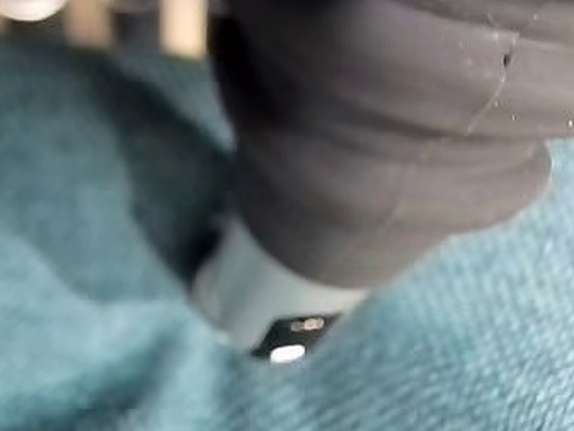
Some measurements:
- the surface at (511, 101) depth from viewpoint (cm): 6.6
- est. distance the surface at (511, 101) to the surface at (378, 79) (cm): 1.6
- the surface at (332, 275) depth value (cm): 7.9
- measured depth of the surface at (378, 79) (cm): 6.2
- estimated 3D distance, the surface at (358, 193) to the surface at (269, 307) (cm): 2.4
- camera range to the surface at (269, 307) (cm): 8.3
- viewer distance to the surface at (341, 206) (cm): 7.2
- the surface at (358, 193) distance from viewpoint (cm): 7.0
